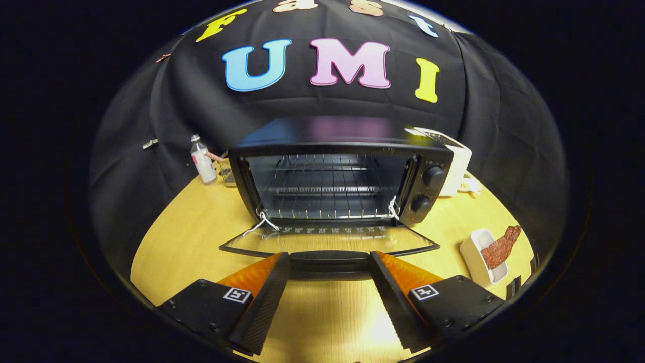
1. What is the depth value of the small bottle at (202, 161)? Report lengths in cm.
40.8
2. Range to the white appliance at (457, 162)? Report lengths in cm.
32.2
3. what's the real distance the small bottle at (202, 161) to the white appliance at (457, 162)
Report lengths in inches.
28.8
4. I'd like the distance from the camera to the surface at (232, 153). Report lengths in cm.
19.1
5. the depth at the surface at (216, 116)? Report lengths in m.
0.588
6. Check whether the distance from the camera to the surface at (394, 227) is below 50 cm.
yes
